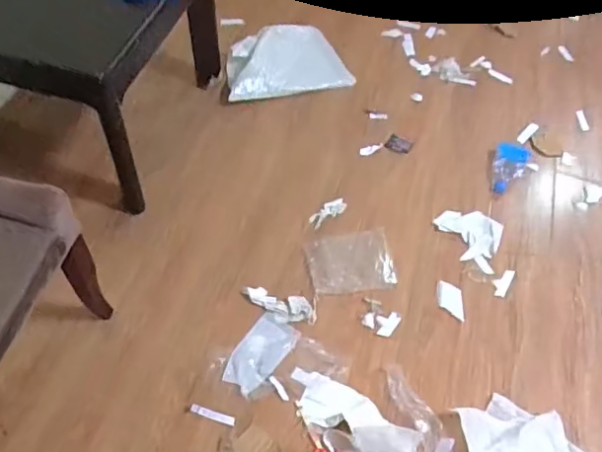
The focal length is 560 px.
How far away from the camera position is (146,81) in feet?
5.582

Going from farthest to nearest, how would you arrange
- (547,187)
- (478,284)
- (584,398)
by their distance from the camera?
(547,187) > (478,284) > (584,398)

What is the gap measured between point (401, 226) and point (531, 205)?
1.246 feet

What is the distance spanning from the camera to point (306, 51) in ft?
5.988

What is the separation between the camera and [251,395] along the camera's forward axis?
1.164 meters

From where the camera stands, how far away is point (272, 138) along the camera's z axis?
5.367ft

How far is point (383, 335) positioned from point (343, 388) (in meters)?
0.169

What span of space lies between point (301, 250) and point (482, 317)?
0.459m

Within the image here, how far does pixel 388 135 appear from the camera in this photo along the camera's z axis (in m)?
1.660

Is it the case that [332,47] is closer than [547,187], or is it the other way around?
[547,187]

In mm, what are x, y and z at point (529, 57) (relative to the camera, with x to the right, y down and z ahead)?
(789, -581, 1929)

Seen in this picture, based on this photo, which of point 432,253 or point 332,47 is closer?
point 432,253

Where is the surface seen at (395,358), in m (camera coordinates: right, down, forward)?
(0.211, 0.298, 1.252)

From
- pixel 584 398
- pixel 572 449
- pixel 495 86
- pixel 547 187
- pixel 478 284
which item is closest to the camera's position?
pixel 572 449

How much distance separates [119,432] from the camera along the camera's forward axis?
3.719ft

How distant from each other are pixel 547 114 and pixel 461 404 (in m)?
1.007

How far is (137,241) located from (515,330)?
0.928 m

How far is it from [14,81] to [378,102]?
1035 mm

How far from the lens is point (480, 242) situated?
4.755ft

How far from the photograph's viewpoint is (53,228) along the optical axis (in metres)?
0.893

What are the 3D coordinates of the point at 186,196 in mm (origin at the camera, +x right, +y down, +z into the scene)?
(-299, -76, 1453)

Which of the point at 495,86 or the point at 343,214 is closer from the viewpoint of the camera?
the point at 343,214

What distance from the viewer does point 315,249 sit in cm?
139.9
